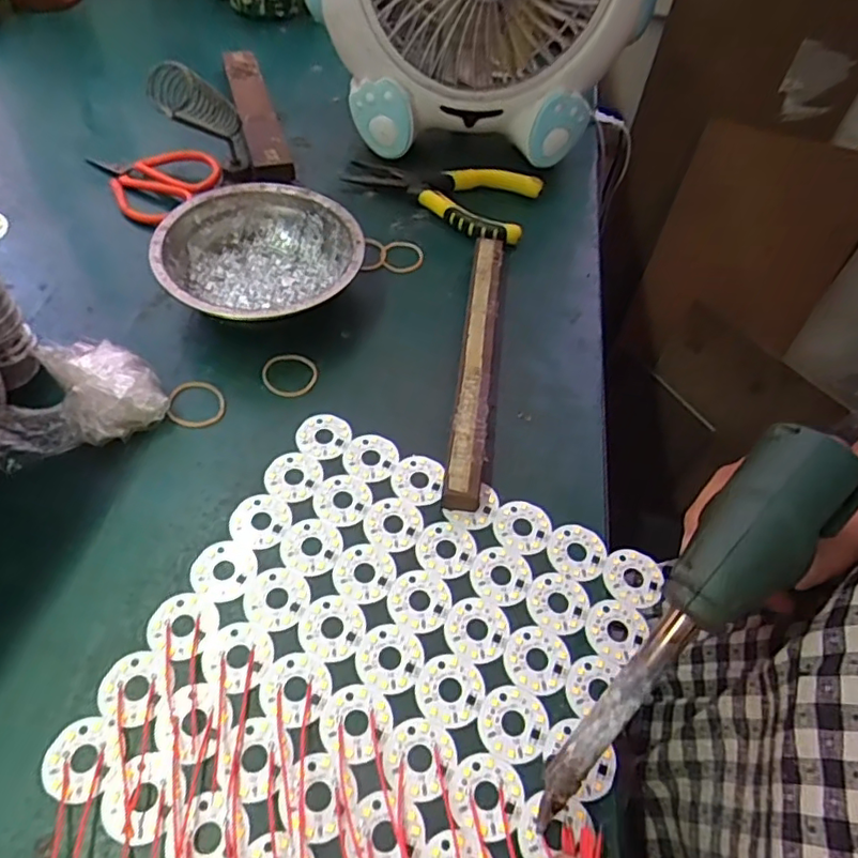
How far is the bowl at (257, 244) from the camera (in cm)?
40.8
